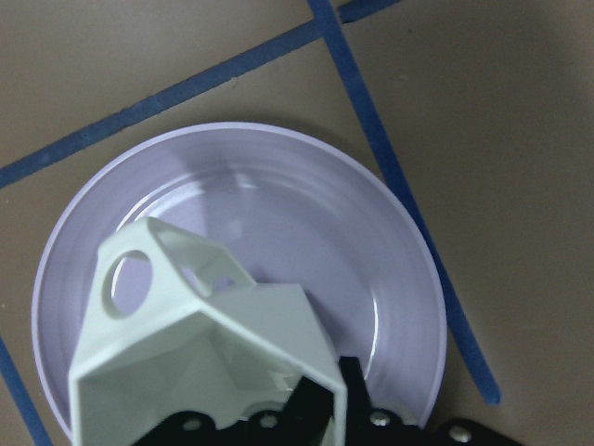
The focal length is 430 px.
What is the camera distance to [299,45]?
21.6 centimetres

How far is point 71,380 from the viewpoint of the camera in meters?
0.145

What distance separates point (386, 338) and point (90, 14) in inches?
8.84

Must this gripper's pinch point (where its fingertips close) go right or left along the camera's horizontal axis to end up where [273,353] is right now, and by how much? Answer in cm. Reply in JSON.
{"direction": "left", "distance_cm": 2.1}

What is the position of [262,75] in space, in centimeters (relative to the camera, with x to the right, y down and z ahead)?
(-2.0, -7.5, 21.8)

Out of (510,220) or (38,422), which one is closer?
(510,220)

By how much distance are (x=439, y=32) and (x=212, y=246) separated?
154mm

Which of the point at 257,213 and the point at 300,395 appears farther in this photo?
the point at 257,213

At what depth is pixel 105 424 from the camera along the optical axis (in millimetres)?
142

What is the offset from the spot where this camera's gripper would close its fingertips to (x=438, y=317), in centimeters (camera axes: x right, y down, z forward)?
(5.1, -1.5, 3.7)

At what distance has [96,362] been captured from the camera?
14.2 centimetres

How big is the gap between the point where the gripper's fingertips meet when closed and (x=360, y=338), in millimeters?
62

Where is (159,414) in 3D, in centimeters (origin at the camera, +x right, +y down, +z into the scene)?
(-5.3, 7.2, 16.1)

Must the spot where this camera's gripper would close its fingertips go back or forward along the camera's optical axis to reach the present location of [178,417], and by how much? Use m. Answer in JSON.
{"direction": "back", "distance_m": 0.049}

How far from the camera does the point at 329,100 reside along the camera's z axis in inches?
8.55

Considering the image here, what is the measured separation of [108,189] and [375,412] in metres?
0.160

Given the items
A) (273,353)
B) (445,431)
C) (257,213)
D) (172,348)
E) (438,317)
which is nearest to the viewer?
(445,431)

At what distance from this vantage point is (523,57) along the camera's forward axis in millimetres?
211

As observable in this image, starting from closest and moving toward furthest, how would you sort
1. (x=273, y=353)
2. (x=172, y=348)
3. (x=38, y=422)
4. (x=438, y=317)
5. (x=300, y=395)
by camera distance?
(x=300, y=395) → (x=273, y=353) → (x=172, y=348) → (x=438, y=317) → (x=38, y=422)

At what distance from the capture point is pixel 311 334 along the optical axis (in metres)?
0.173

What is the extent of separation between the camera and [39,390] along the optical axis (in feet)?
0.782

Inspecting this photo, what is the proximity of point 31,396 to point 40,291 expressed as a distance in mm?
76

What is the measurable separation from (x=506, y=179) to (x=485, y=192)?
12 millimetres

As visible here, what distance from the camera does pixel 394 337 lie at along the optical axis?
8.42 inches

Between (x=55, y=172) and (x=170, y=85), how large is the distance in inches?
3.06

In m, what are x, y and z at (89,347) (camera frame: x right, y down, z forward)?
(-0.073, 0.043, 0.148)

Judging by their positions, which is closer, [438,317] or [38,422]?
[438,317]
